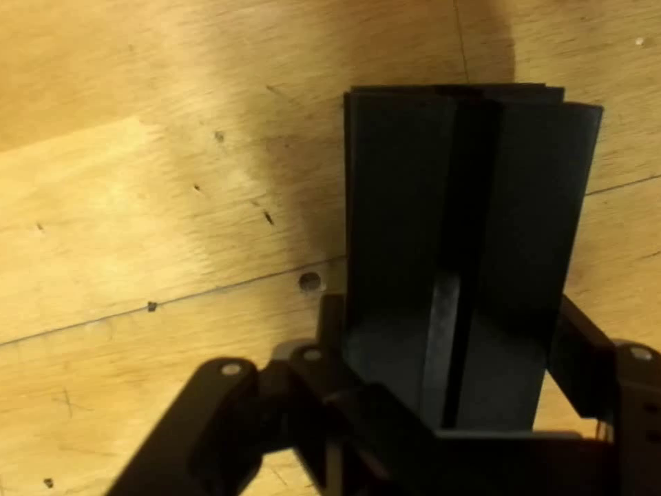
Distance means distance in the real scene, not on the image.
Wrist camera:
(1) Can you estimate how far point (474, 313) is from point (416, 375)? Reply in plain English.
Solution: Just about 2.6 cm.
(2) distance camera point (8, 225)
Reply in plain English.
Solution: Roughly 20.9 cm.
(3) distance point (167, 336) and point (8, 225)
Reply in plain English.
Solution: Looks like 7.7 cm.
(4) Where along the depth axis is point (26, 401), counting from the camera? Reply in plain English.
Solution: Somewhere near 23.9 cm.
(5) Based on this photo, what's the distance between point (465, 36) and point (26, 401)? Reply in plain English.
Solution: Roughly 24.7 cm.
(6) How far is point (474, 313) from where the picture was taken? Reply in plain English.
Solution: It's about 14.4 cm away.
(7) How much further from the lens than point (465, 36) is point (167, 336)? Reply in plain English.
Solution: Roughly 4.3 cm farther from the camera.
